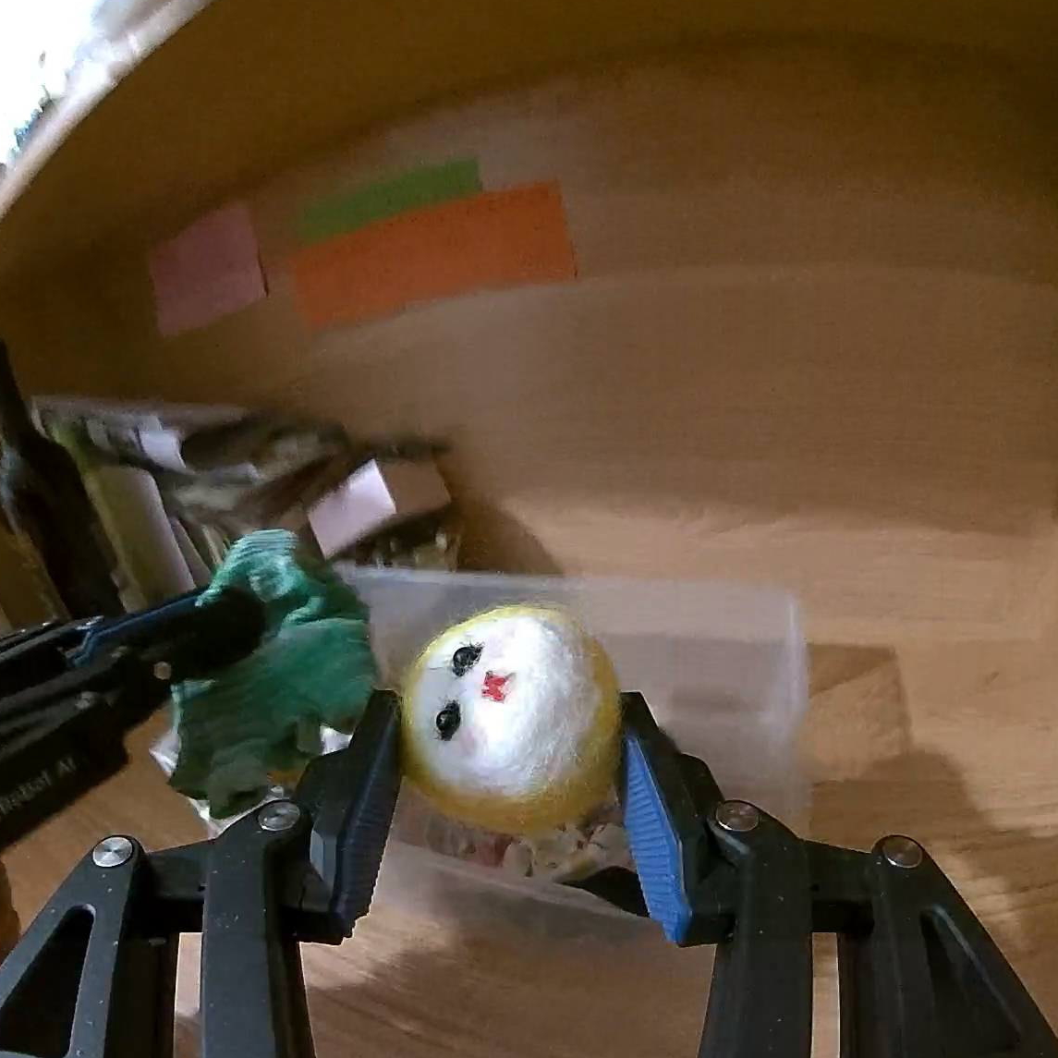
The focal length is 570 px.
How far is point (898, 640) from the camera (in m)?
0.29
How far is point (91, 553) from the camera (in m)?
0.31
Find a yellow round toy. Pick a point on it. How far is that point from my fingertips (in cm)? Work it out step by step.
Where the fingertips would meet: pixel (510, 728), depth ~ 12.9 cm
Yellow round toy: pixel (510, 706), depth ~ 9.8 cm
Ahead = object depth - fingertip depth = 9.8 - 12.9 = -3.1 cm
Right of the fingertips ~ 0.0 cm
Down from the fingertips ~ -1.3 cm
Straight-line distance = sqrt(ahead**2 + right**2 + down**2) = sqrt((-3.1)**2 + 0.0**2 + (-1.3)**2) = 3.4 cm
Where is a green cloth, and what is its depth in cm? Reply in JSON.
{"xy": [305, 668], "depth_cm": 14.2}
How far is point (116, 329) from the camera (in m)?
0.44
